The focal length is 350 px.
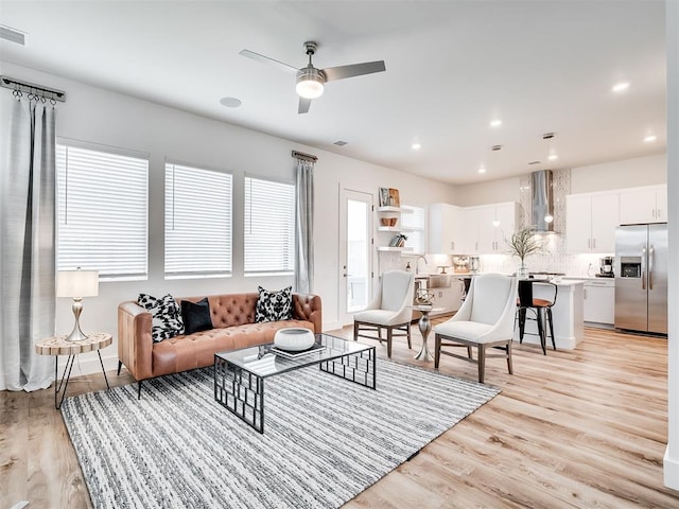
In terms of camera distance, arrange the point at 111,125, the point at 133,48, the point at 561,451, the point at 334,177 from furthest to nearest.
the point at 334,177
the point at 111,125
the point at 133,48
the point at 561,451

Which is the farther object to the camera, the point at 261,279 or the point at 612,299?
the point at 612,299

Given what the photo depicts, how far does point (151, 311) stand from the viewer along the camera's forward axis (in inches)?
137

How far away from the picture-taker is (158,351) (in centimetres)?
317

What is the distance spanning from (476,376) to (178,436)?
2.82 metres

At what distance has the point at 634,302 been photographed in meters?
5.76

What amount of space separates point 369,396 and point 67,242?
3306 mm

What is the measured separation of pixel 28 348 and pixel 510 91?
5378mm

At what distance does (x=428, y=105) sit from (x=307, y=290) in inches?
118

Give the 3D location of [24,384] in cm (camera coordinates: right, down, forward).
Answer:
(-289, 119, 325)

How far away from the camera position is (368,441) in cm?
238

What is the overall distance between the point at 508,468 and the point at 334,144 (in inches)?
185

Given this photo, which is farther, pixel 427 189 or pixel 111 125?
pixel 427 189

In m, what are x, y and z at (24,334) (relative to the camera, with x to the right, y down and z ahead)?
(-2.89, 0.74, 3.26)

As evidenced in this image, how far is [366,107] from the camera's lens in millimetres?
4176

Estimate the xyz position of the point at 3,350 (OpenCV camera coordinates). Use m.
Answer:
(-3.03, 0.87, 3.20)

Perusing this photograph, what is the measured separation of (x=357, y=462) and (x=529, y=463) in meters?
1.05

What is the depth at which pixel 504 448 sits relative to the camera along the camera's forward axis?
233cm

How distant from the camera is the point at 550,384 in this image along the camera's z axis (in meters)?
3.47

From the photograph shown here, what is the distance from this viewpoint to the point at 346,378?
3.60m

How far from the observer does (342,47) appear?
298cm

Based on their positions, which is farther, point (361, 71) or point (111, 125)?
point (111, 125)

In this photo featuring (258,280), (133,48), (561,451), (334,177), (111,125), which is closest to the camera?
(561,451)
